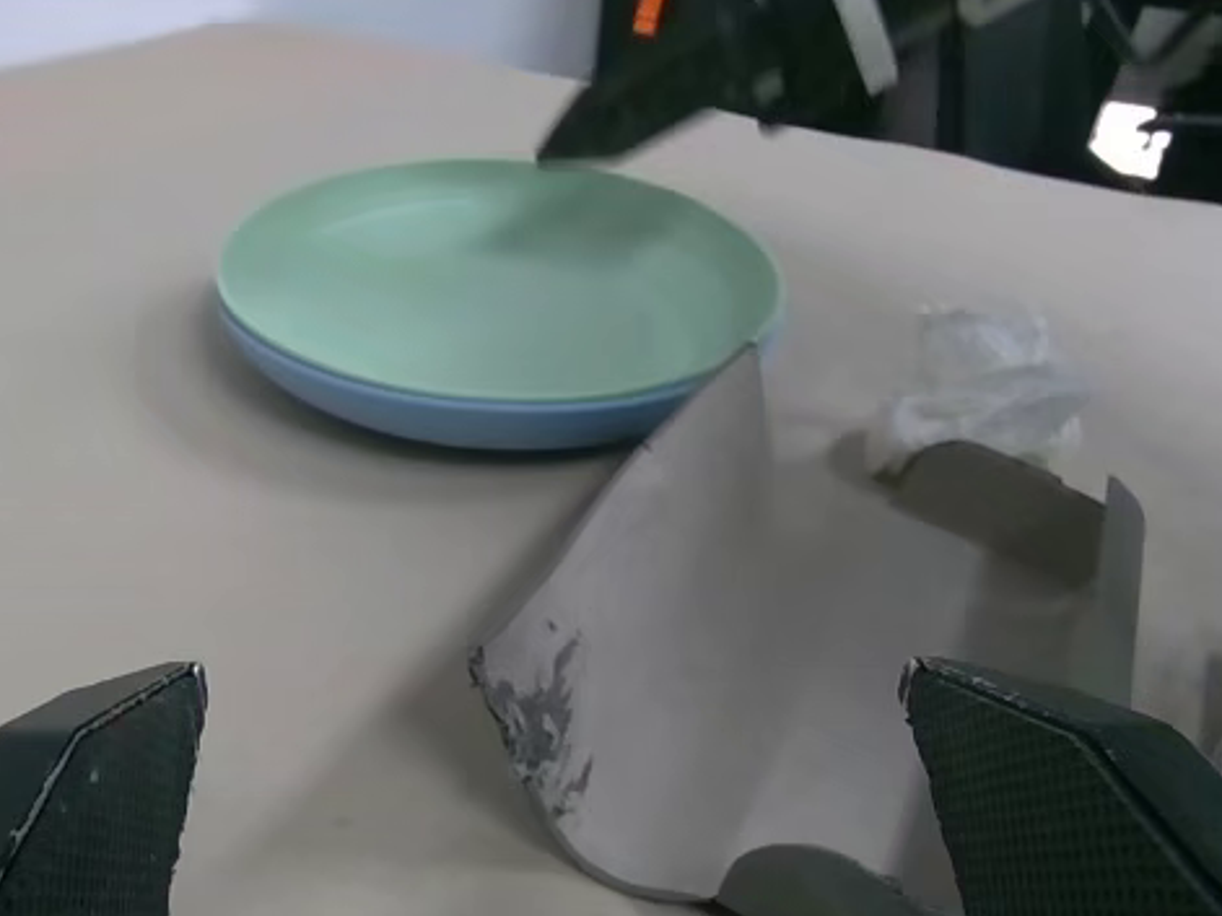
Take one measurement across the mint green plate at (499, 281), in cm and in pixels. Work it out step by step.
Physical span ≈ 18.3 cm
Opposite edges: (219, 281), (779, 281)
Span in the image = 779 − 219 = 560 px
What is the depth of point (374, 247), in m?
0.390
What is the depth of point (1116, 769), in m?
0.071
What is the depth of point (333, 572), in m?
0.246
